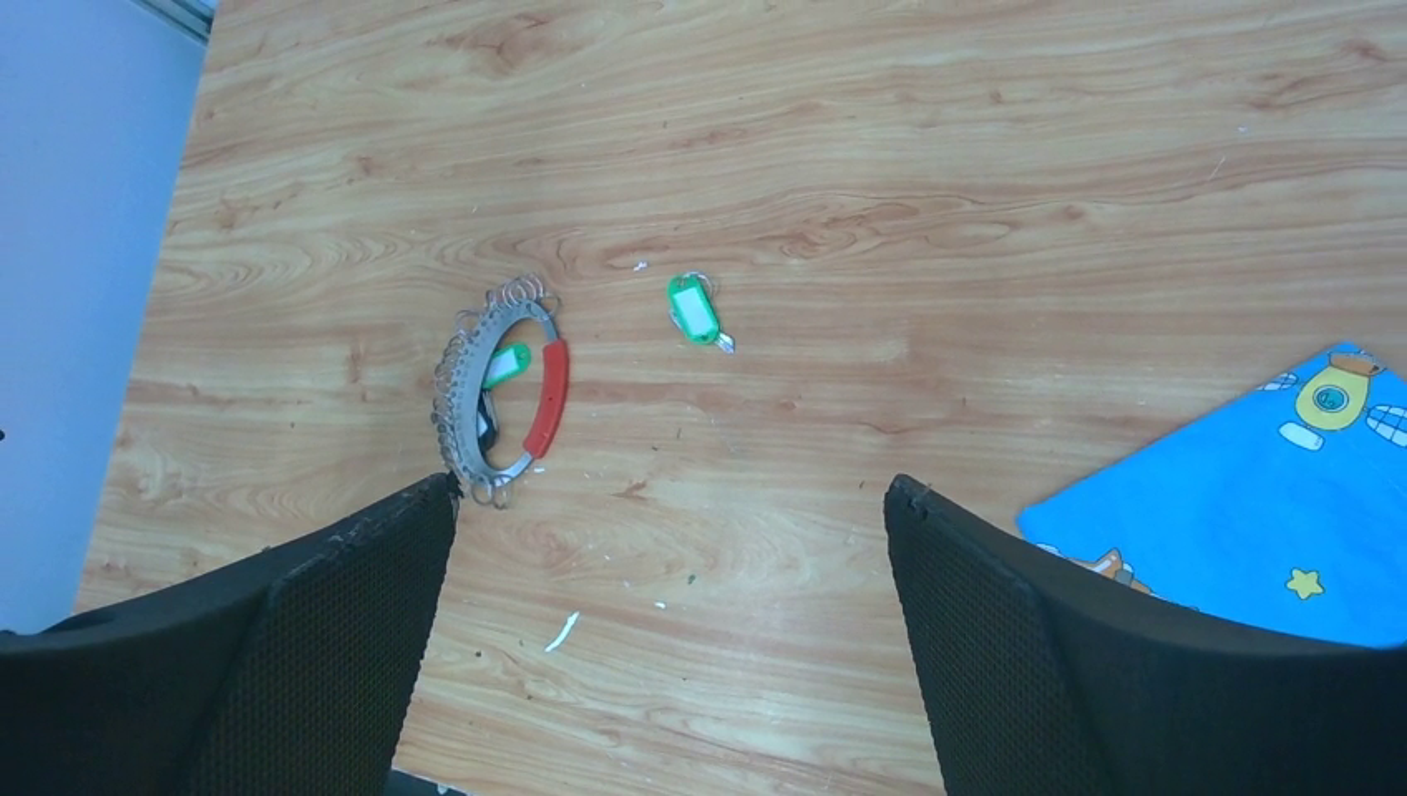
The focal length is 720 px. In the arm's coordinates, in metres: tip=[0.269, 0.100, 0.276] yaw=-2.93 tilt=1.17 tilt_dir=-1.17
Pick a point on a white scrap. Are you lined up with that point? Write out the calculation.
White scrap: at (564, 630)
Spot straight below the gripper: (887, 549)
Error right in the picture ≈ -0.202 m
Error up in the picture ≈ -0.046 m
Picture right, in the arm's axes = (cos(yaw), sin(yaw)) = (cos(-2.93), sin(-2.93)) = (-0.978, -0.210)
Picture up, in the arm's axes = (-sin(yaw), cos(yaw)) = (0.210, -0.978)
Move = error right × picture right + error up × picture up = -0.202 × (-0.978, -0.210) + (-0.046) × (0.210, -0.978) = (0.188, 0.087) m
New position = tip + move = (0.269, 0.100) + (0.188, 0.087) = (0.457, 0.187) m
Length of the move = √(0.188² + 0.087²) = 0.207 m
Lined up (within 0.02 m)? 0.207 ≥ 0.02, so no
